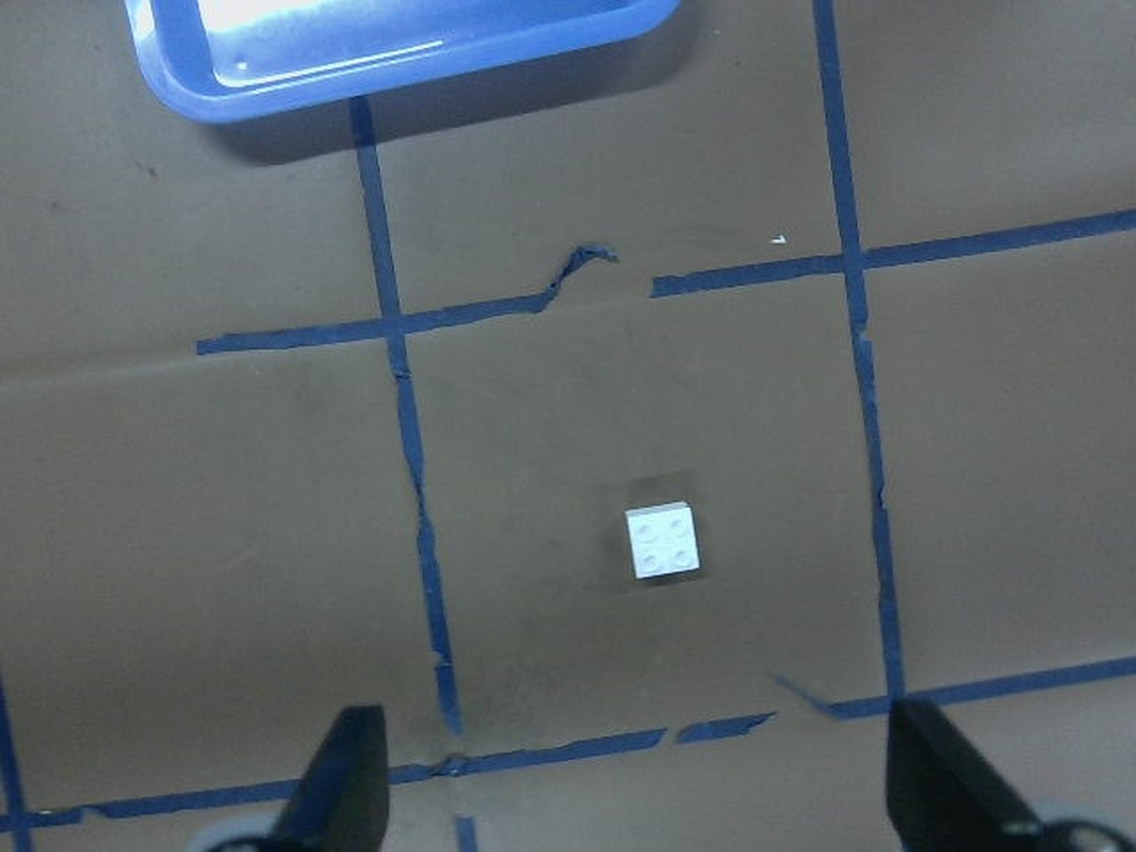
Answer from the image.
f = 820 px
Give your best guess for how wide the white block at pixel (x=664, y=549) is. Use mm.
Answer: 32 mm
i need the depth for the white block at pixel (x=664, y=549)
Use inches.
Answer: 16.2 in
